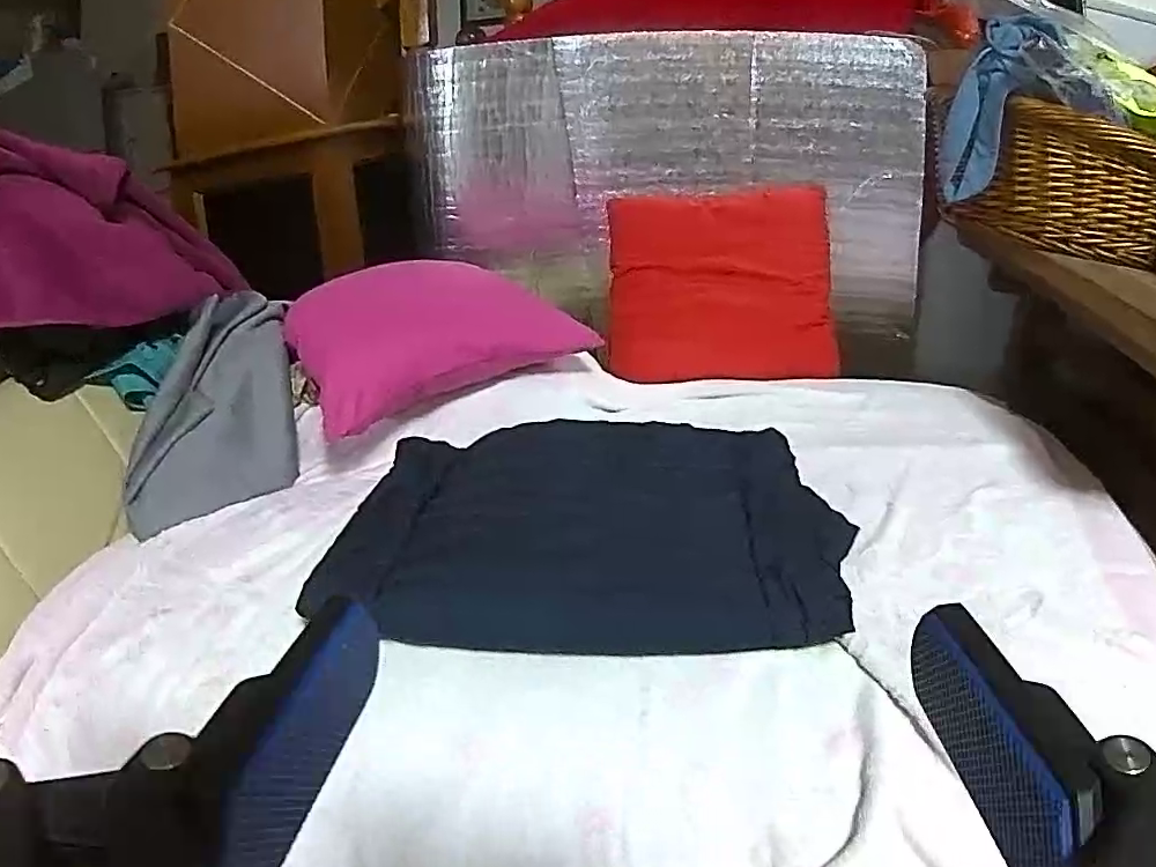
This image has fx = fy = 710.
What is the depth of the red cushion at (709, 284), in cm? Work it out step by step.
True span ≈ 39.1 cm
Endpoints: (611, 287), (831, 281)
Apparent span = √((831 − 611)² + (287 − 281)²) = 220 px
Distance = focal length × true span / apparent span = 710 × 39.1 / 220 = 126.2 cm
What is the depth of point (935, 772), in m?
0.436
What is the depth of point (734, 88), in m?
1.203
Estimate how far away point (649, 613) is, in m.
0.571
